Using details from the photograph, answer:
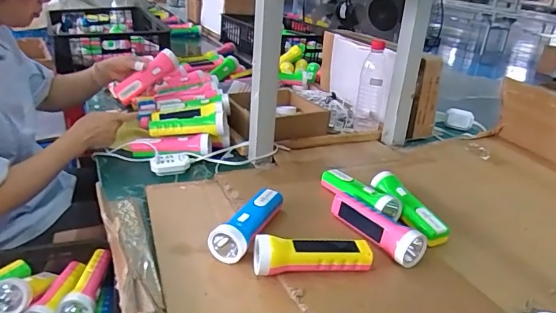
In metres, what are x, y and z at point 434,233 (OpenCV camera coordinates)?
(0.253, 0.125, 0.698)

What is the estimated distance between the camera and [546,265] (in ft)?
2.23

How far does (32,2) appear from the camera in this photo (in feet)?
2.76

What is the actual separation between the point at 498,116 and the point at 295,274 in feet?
2.81

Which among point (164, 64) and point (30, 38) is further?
point (30, 38)

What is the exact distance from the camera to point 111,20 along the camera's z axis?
7.153 ft

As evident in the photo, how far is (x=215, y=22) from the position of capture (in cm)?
237.4

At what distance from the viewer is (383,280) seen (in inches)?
24.00

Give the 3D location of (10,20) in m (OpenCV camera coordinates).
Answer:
(-0.522, -0.266, 0.844)

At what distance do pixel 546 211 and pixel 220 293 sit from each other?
67.2 cm

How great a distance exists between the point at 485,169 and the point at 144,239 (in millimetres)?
776

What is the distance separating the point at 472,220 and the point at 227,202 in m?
0.45

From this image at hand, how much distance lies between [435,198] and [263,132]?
0.37m

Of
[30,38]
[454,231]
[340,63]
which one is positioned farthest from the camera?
[30,38]

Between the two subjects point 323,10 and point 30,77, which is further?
point 323,10

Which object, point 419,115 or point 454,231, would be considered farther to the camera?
point 419,115

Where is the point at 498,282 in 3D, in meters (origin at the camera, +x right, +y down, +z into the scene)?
(0.324, 0.184, 0.634)

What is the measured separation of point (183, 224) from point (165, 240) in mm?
62

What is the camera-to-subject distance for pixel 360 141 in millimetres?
1087

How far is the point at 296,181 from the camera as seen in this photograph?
85.7 centimetres

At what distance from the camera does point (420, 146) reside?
1.08 meters

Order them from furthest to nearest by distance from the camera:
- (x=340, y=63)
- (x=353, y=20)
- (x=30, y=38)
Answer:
(x=353, y=20) > (x=30, y=38) > (x=340, y=63)

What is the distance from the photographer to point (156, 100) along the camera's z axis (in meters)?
1.11
